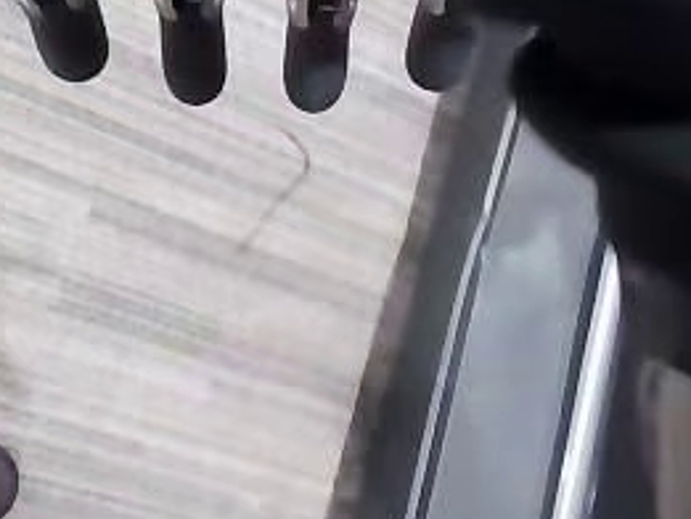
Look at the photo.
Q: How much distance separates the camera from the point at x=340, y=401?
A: 64.5 cm
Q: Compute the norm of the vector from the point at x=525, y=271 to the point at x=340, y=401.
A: 17.8 cm
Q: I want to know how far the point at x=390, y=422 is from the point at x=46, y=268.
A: 28.1 cm
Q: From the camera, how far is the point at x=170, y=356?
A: 59.5 cm
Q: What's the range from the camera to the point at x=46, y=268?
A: 57.0 cm
